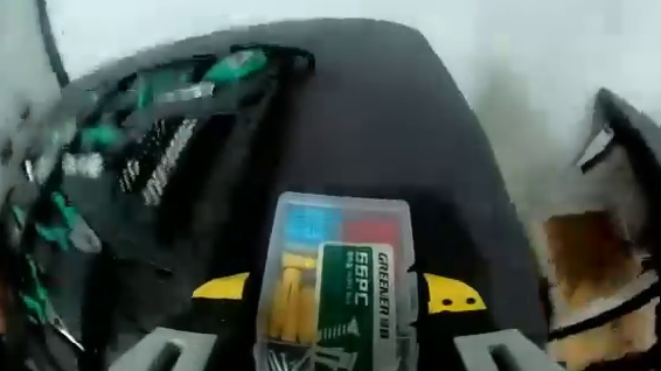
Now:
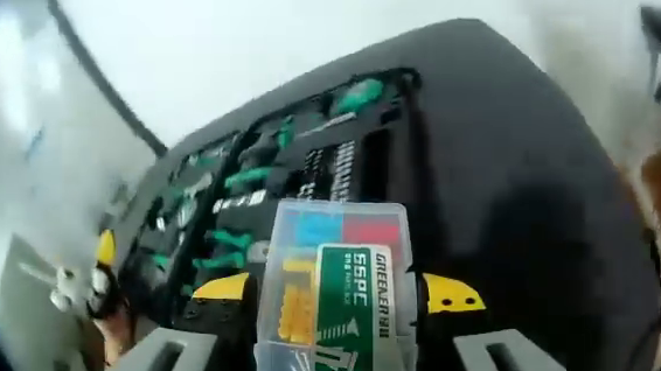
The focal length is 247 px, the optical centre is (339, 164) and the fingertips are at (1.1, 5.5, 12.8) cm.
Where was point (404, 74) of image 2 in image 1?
[298, 56]
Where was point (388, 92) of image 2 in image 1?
[265, 71]
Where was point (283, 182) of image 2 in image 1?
[117, 151]
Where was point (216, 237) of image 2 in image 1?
[57, 202]
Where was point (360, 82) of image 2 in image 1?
[245, 52]
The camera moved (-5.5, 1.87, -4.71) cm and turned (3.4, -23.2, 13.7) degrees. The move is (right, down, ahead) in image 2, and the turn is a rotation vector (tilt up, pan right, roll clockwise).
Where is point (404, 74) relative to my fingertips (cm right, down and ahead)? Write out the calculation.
Match in image 1: (298, 56)
Lens distortion: too large to triangulate
Depth ≈ 30.2 cm
Right of the camera ≈ 8.5 cm
Down from the camera ≈ -11.9 cm
Offset = (right, down, depth) - fingertips = (8.5, -11.9, 30.2) - (1.1, 5.5, 12.8) = (7.4, -17.4, 17.4) cm
Would closing now pinch that exact spot? no
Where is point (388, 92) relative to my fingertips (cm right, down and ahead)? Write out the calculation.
Match in image 1: (265, 71)
Lens distortion: too large to triangulate
Depth ≈ 28.7 cm
Right of the camera ≈ 5.9 cm
Down from the camera ≈ -8.7 cm
Offset = (right, down, depth) - fingertips = (5.9, -8.7, 28.7) - (1.1, 5.5, 12.8) = (4.8, -14.2, 15.9) cm
Would closing now pinch that exact spot? no
